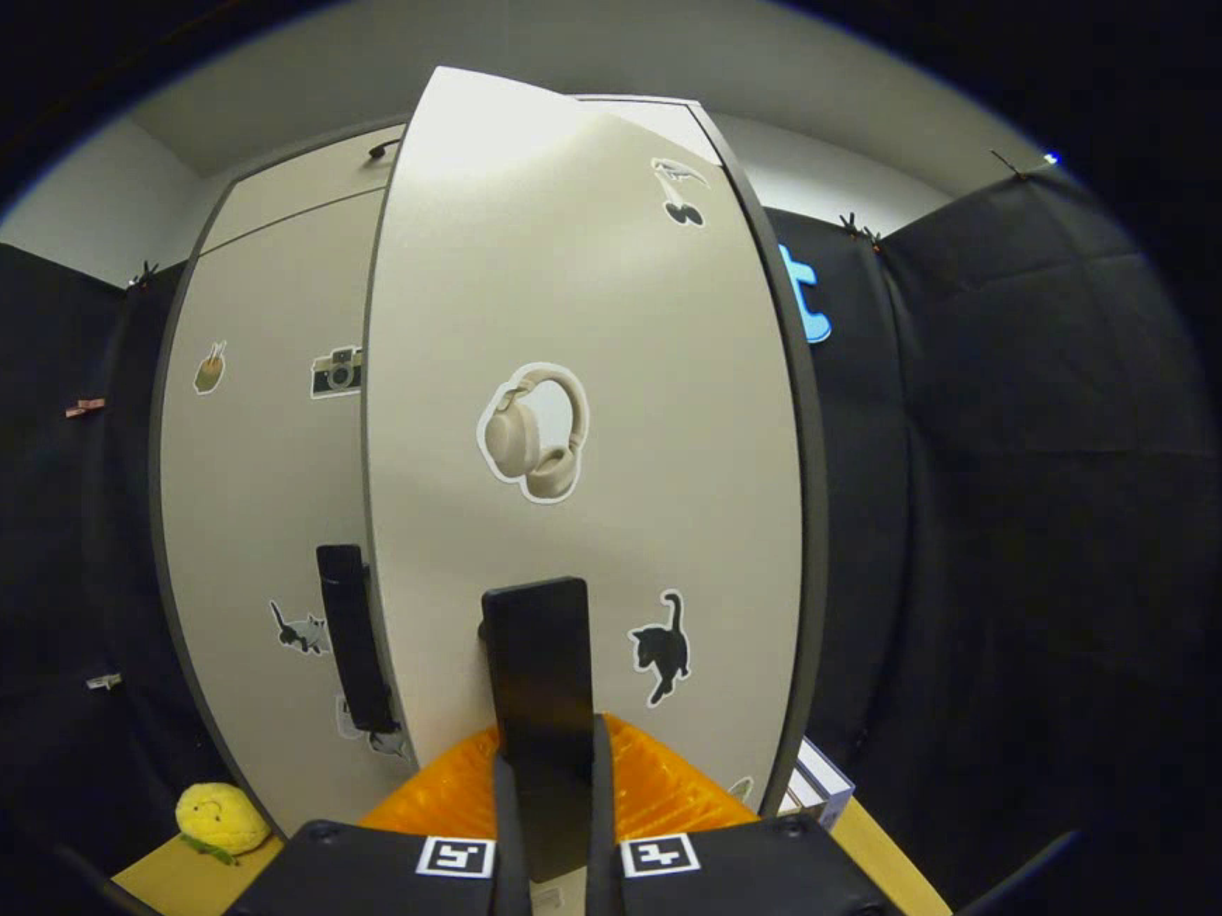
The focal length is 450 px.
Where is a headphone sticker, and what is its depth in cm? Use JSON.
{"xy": [531, 465], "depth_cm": 13.0}
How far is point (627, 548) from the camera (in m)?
0.143
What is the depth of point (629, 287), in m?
0.141
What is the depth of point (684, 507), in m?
0.149
